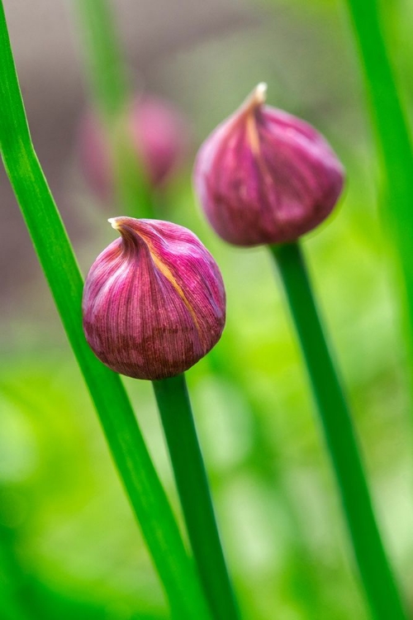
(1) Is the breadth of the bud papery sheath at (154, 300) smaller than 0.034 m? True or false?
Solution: True
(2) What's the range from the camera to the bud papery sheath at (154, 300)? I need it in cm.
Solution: From where the picture was taken, the bud papery sheath at (154, 300) is about 12.0 cm away.
